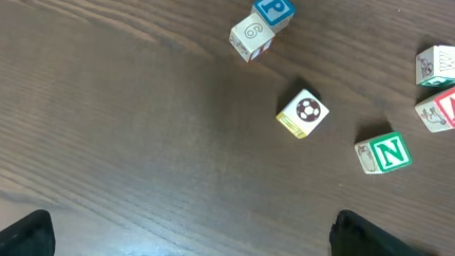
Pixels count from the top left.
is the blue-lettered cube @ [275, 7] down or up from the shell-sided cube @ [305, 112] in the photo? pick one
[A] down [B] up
B
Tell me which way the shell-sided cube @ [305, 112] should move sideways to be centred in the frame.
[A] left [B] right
A
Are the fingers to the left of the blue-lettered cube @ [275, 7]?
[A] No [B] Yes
B
